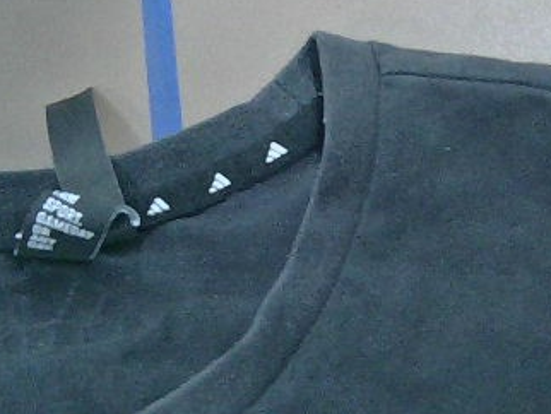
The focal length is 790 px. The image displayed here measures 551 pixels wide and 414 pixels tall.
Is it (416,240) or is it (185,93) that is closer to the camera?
(416,240)

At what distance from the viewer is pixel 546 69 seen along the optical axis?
0.713ft

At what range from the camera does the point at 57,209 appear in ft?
0.689

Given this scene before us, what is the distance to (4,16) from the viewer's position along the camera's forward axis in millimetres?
270

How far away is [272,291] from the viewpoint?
215 mm

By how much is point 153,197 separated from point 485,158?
9.5 cm

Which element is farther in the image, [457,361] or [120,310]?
[120,310]

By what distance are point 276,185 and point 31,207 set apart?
0.071 m

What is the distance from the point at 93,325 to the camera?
0.226 m

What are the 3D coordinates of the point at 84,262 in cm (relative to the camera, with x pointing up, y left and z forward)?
(-1.6, 5.6, 23.2)

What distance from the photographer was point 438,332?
0.677 ft

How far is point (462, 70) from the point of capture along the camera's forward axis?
21.8 centimetres

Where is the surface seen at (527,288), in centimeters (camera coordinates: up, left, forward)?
(-2.1, -6.6, 20.6)

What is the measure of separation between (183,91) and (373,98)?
6.3 cm

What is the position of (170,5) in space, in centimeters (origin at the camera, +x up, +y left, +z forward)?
(6.4, 3.4, 25.8)

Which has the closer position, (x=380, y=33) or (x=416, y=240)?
(x=416, y=240)

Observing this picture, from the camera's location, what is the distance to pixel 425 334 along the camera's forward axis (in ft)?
0.678

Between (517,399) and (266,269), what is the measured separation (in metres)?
0.075

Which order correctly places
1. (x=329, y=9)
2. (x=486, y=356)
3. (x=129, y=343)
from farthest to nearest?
(x=329, y=9)
(x=129, y=343)
(x=486, y=356)

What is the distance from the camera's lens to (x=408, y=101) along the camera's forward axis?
21.8 cm

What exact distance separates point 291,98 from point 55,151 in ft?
0.238

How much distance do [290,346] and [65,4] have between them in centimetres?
13.9

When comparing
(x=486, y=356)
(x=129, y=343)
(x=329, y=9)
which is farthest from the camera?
(x=329, y=9)
